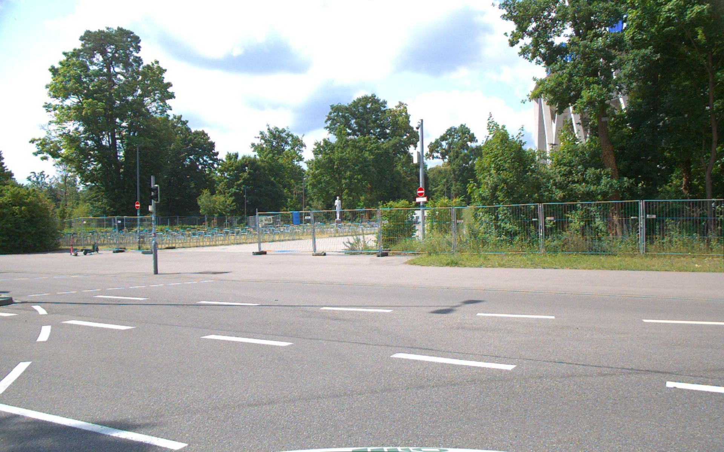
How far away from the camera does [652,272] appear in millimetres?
17259

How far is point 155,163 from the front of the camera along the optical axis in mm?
64279

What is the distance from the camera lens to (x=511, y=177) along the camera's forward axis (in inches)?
969

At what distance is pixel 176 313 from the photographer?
1104cm

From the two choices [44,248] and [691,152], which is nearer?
[691,152]

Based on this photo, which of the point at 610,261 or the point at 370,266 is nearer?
the point at 610,261

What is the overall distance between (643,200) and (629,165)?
1691 mm

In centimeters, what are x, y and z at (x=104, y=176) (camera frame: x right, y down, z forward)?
(-2875, -482, 6647)

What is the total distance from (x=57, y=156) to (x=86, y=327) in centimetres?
6401

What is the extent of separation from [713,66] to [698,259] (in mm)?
8240

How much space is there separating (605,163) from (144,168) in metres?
51.6

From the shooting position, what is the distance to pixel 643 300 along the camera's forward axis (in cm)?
1276

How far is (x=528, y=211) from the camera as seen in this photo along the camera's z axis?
2475 centimetres

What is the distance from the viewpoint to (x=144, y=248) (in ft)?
123

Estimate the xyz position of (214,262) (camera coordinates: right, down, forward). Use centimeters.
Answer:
(-653, 164, 2594)

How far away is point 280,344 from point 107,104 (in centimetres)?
6216

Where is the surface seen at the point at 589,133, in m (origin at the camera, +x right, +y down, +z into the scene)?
(8.96, -3.42, 24.60)

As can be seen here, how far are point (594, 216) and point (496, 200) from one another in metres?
4.22

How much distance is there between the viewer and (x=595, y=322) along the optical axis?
978 cm

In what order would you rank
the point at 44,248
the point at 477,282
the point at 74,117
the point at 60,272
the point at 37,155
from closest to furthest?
the point at 477,282 < the point at 60,272 < the point at 44,248 < the point at 74,117 < the point at 37,155

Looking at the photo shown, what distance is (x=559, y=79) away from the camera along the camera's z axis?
22.9 m

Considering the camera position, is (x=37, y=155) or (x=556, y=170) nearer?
(x=556, y=170)

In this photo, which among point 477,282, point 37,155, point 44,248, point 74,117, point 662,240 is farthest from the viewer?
point 37,155
